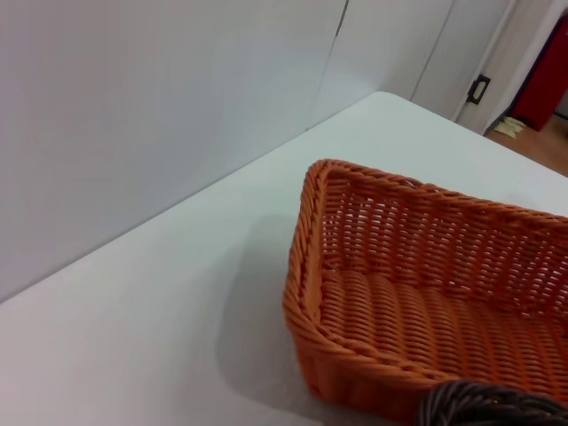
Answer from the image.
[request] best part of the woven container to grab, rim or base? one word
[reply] Rim
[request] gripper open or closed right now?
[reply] Can't tell, the gripper's jaws aren't clearly visible in this shot.
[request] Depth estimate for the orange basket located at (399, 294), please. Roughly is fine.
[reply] 0.45 m
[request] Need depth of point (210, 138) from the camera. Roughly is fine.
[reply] 0.47 m
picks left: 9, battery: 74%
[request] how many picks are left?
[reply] There are 9 picks left.
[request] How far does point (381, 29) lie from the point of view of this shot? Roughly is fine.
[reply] 0.67 m
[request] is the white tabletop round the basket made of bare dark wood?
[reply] No, it's a plain white surface.
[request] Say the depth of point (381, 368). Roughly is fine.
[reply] 0.29 m
